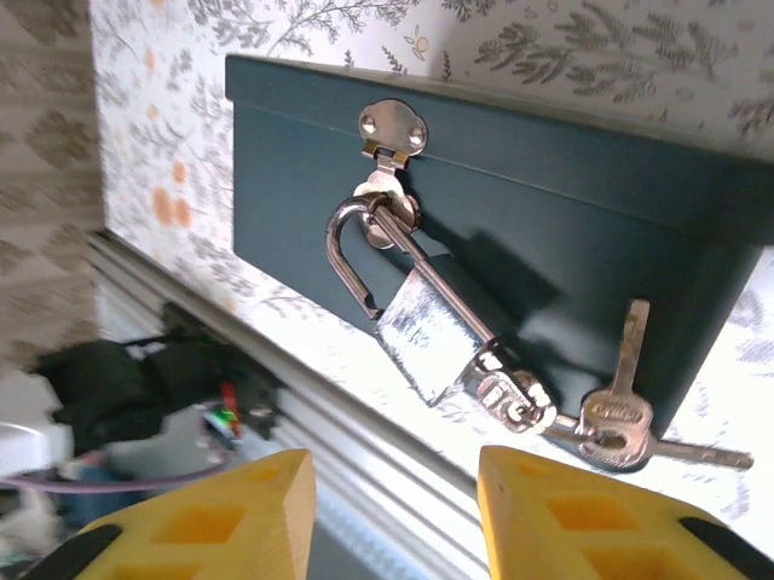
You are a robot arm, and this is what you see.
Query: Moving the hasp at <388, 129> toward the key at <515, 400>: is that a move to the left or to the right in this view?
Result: Right.
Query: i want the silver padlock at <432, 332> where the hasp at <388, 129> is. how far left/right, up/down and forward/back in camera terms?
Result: Left: 1.0cm, then up: 5.2cm, then forward: 1.0cm.
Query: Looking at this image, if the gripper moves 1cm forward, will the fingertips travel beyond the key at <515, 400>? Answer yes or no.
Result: No.
